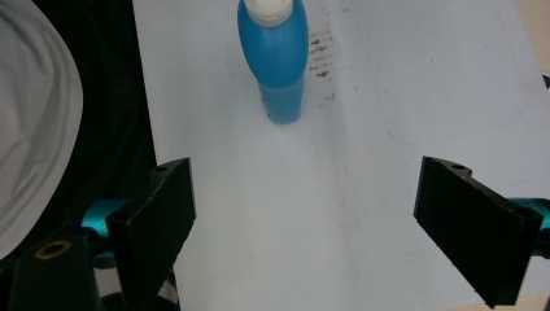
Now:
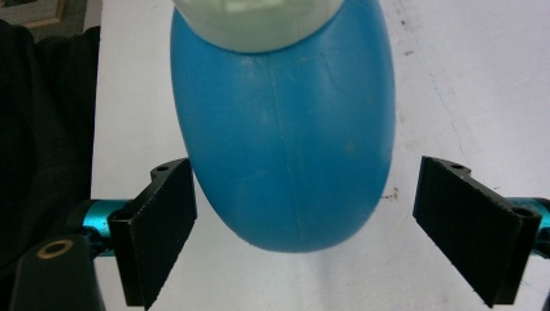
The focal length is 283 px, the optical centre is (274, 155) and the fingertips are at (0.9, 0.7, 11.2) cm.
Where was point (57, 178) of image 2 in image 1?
[126, 97]
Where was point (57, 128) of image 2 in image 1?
[118, 64]
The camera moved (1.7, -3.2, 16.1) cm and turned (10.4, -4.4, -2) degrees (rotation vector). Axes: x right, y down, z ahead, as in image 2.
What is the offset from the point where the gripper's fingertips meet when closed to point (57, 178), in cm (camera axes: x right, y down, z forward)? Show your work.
Match in image 1: (126, 97)
Lens distortion: small
With the camera's turn undone = (126, 97) rotated by (-10.4, 4.4, 2) degrees = (157, 146)
Disparity in x = 157 - 57 = 100 px
Pixels from centre = 157 - 274 = -117 px
Depth = (focal length * move right - pixels from centre * move ahead) / disparity = (283 * 1.7 - (-117) * 16.1) / 100 = (481.1 - (-1883.7)) / 100 = 2364.8 / 100 = 23.6 cm
Right of the camera ~ -18.3 cm
Down from the camera ~ 2.0 cm
From the fingertips = (right, down, depth) - fingertips = (-18.3, 2.0, 23.6) - (0.9, 0.7, 11.2) = (-19.2, 1.3, 12.4) cm
Is that point where the fingertips would close? no
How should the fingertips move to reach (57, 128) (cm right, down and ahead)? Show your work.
Match in image 1: (118, 64)
Lens distortion: small
With the camera's turn undone = (118, 64) rotated by (-10.4, 4.4, 2) degrees = (153, 116)
Disparity in x = 153 - 57 = 96 px
Pixels from centre = 153 - 274 = -121 px
Depth = (focal length * move right - pixels from centre * move ahead) / disparity = (283 * 1.7 - (-121) * 16.1) / 96 = (481.1 - (-1948.1)) / 96 = 2429.2 / 96 = 25.3 cm
Right of the camera ~ -19.6 cm
Down from the camera ~ -2.4 cm
From the fingertips = (right, down, depth) - fingertips = (-19.6, -2.4, 25.3) - (0.9, 0.7, 11.2) = (-20.5, -3.1, 14.1) cm
Is that point where the fingertips would close? no
